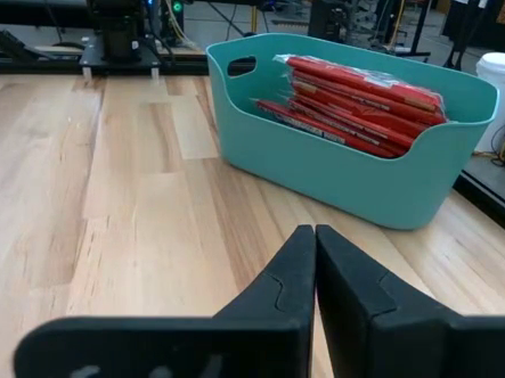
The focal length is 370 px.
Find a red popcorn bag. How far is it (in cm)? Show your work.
Pixel: (380, 83)
Edge pixels: (288, 54), (441, 103)
Size in the image = sqrt((441 - 288)^2 + (103 - 54)^2) = 161 px
Physical size: about 16.7 cm
Depth = focal length * physical size / size in the image = 370 * 16.7 / 161 = 38.4 cm
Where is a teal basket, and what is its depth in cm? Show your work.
Pixel: (392, 190)
Edge pixels: (214, 97), (467, 160)
Size in the image = sqrt((467 - 214)^2 + (160 - 97)^2) = 261 px
Physical size: about 23.4 cm
Depth = focal length * physical size / size in the image = 370 * 23.4 / 261 = 33.2 cm
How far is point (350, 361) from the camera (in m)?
0.07
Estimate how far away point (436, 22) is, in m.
5.62
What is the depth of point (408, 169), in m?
0.30
